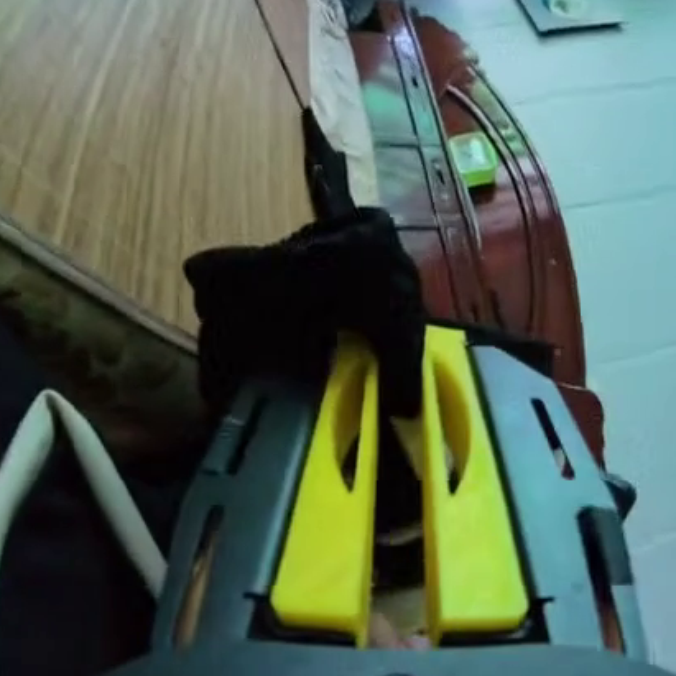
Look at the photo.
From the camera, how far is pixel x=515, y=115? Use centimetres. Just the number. 190.1
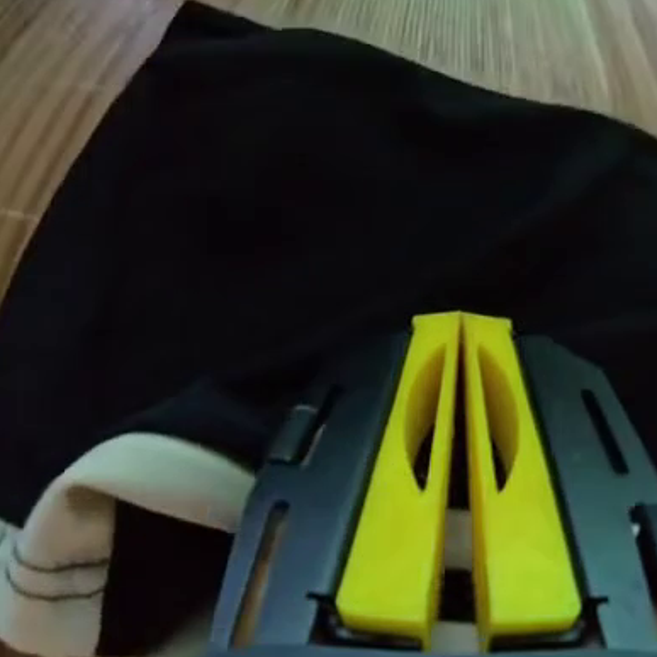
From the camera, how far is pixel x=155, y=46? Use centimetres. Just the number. 23.3
